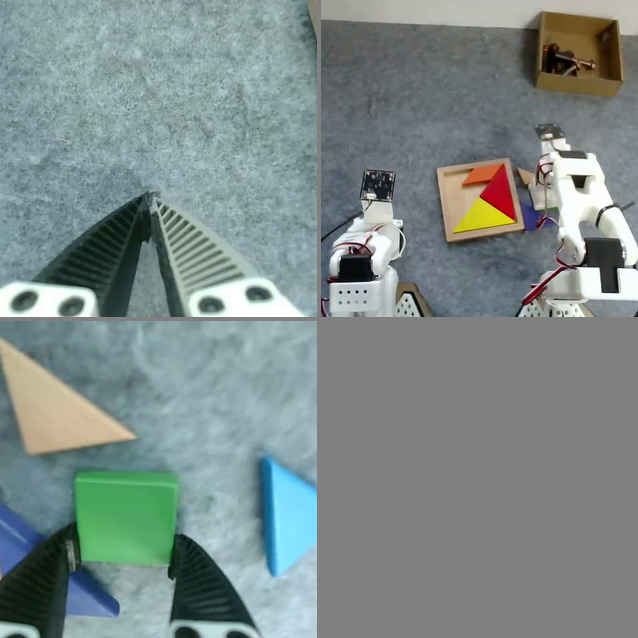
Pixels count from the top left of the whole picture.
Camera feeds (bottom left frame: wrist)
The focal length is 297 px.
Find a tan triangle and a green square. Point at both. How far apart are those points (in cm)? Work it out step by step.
Tan triangle: at (52, 416), depth ≈ 8.9 cm
Green square: at (126, 518), depth ≈ 10.3 cm
Offset across the image ≈ 3.9 cm
Depth offset = 10.3 − 8.9 = 1.4 cm
Distance = √(offset across the image² + depth offset²) = √(3.9² + 1.4²) = 4.1 cm
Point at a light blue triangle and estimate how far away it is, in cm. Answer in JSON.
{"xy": [287, 515], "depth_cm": 10.2}
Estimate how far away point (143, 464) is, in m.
0.104
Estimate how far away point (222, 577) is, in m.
0.091
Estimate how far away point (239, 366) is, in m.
0.090
